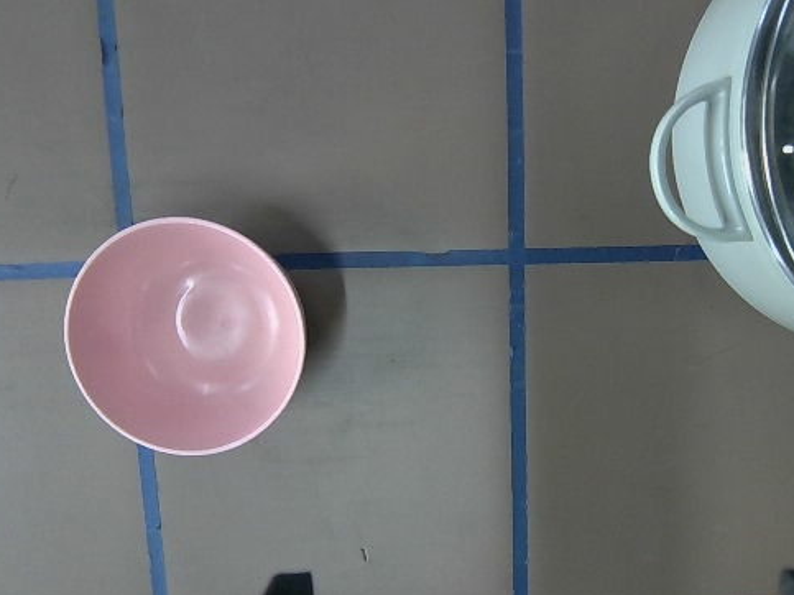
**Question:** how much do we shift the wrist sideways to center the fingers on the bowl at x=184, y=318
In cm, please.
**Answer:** 19.6 centimetres left.

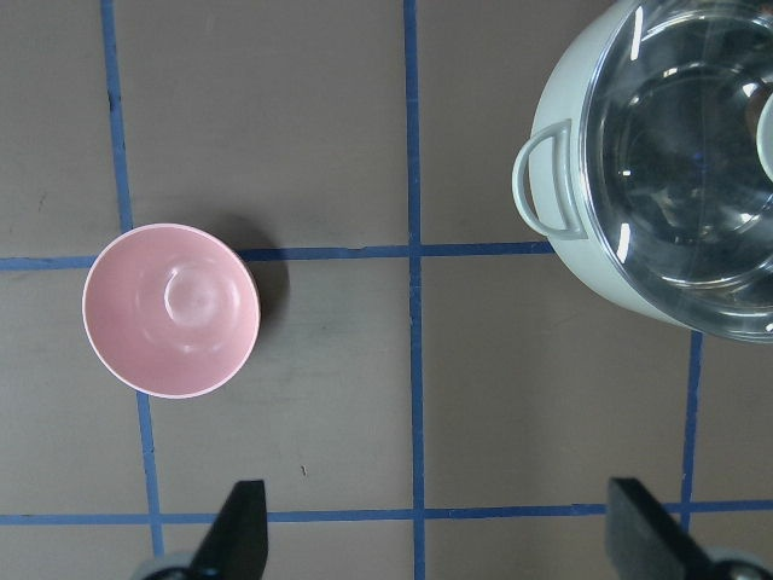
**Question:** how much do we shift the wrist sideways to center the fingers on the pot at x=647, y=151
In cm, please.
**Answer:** 17.7 centimetres right.

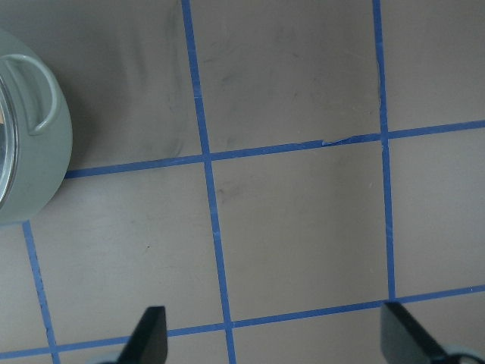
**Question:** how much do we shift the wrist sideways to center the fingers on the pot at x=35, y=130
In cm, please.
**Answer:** 20.4 centimetres left.

